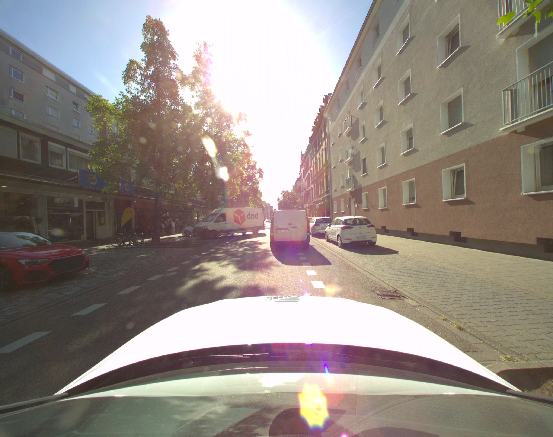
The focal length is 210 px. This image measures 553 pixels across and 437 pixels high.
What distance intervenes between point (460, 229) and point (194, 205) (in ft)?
112

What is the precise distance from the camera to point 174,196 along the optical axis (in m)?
23.8

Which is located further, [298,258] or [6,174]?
[6,174]

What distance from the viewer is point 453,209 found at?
8.41 m

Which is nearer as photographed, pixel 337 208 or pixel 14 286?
pixel 14 286

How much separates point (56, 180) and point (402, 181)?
21.3m

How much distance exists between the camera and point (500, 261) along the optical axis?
570 cm

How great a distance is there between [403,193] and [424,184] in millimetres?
1702

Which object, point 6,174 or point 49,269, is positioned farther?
point 6,174

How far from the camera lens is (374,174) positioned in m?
15.1

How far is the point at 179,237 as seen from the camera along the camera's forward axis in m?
19.5

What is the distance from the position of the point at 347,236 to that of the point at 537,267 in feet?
18.0

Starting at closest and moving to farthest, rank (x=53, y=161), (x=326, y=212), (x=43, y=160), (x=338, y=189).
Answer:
1. (x=43, y=160)
2. (x=53, y=161)
3. (x=338, y=189)
4. (x=326, y=212)

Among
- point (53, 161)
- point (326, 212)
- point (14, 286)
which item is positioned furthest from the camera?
point (326, 212)

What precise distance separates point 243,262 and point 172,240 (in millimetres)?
12204

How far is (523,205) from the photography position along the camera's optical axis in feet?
19.7

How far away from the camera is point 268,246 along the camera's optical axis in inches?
429

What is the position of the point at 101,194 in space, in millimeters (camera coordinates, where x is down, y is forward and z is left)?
(-1578, 14358, 12417)

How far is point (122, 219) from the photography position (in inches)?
681

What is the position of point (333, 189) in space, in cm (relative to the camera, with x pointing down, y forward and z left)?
(-352, 2632, -671)

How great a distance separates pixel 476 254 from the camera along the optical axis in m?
6.72

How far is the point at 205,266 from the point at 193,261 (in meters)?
1.22

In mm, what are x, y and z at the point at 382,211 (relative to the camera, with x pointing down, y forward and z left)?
(-407, 14191, -6986)
